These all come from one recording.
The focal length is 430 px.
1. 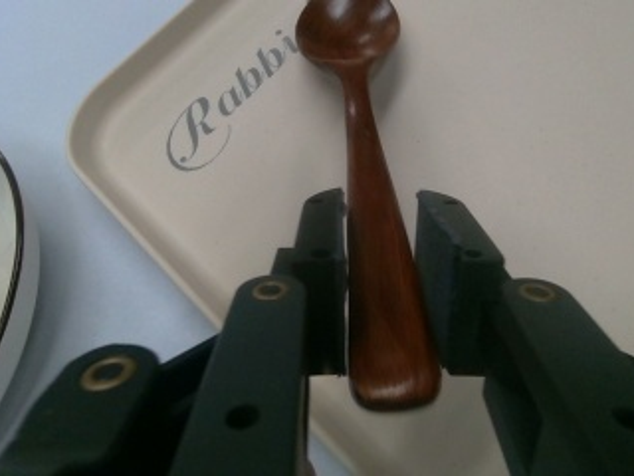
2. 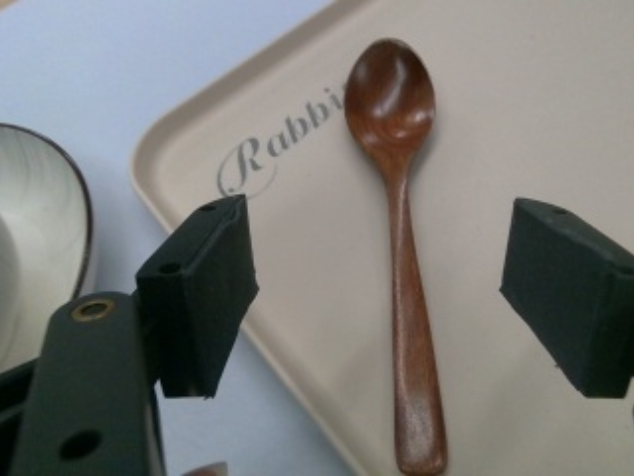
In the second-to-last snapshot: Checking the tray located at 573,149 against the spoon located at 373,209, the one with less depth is the spoon.
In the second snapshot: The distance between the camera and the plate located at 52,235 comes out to 20.1 centimetres.
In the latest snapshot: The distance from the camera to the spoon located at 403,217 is 17.1 centimetres.
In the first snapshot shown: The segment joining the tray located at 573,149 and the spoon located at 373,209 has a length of 8.1 centimetres.
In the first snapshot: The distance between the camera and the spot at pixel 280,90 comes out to 18.3 centimetres.
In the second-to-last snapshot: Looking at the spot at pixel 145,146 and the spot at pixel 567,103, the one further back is the spot at pixel 145,146.
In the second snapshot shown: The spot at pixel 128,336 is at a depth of 6.9 centimetres.
